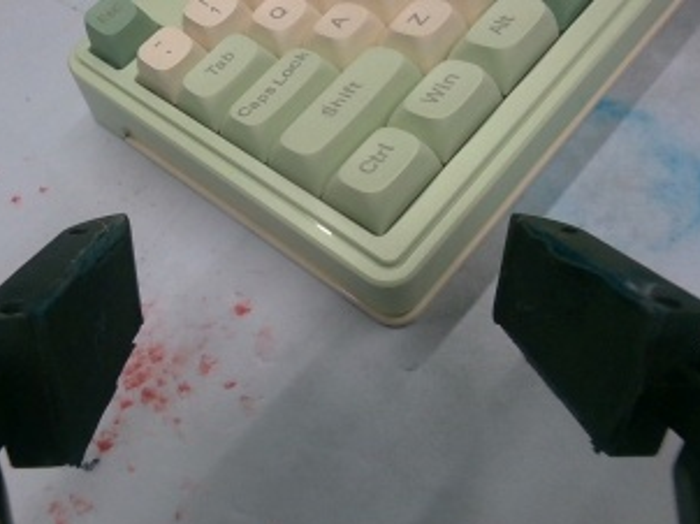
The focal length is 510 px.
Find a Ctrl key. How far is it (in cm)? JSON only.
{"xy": [383, 179], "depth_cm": 10.8}
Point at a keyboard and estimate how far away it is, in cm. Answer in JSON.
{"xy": [362, 121], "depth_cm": 11.9}
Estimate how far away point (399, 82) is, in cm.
12.1
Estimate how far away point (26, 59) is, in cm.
23.3
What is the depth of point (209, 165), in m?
0.134
